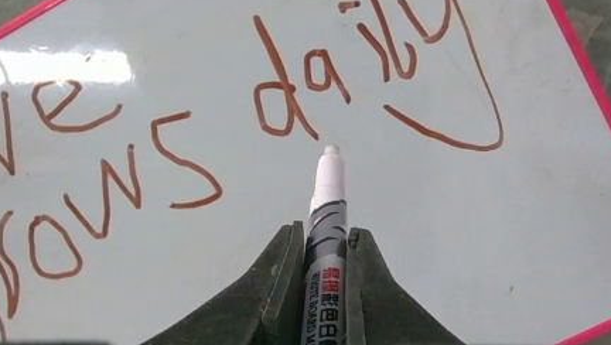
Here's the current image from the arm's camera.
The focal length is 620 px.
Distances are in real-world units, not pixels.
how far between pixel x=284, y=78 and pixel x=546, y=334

roughly 7.7 inches

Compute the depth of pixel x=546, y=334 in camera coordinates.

12.7 inches from the camera.

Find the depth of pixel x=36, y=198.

I'd estimate 14.1 inches.

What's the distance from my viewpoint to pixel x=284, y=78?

That's 12.9 inches.

